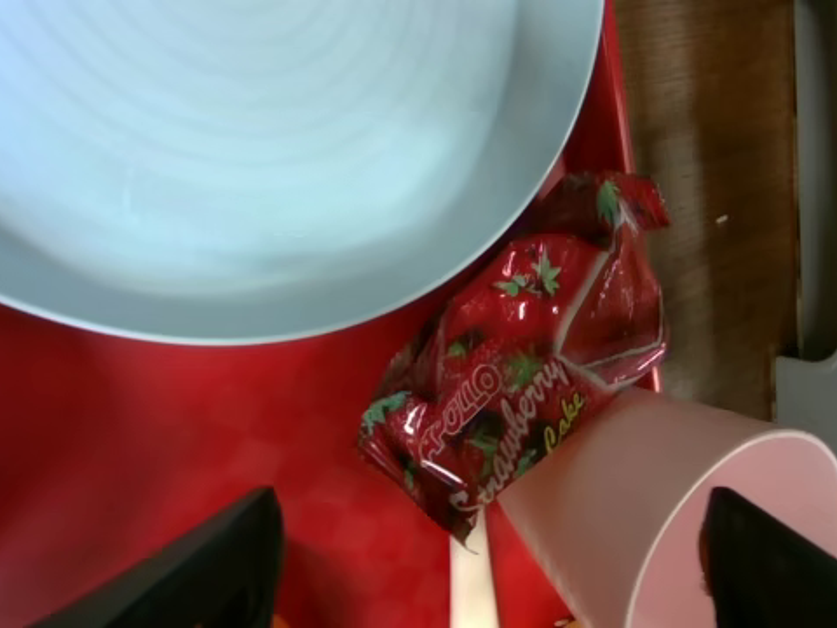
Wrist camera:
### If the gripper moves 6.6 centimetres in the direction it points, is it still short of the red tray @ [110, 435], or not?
no

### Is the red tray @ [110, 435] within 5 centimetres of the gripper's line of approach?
no

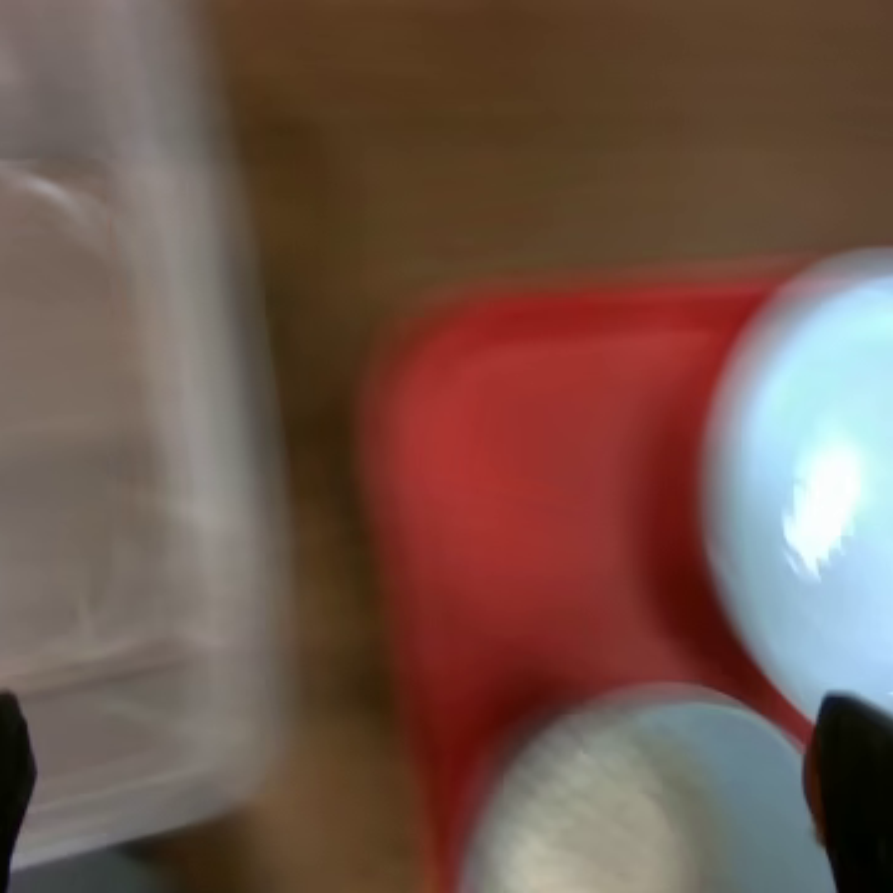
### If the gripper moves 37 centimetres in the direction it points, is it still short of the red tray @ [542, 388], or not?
no

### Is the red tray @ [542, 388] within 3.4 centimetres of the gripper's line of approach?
no

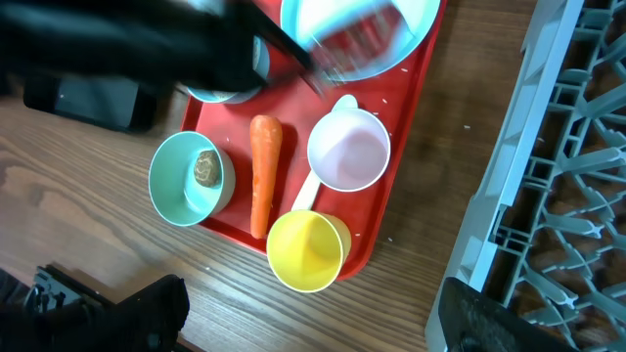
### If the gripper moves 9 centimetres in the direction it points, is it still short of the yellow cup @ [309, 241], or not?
yes

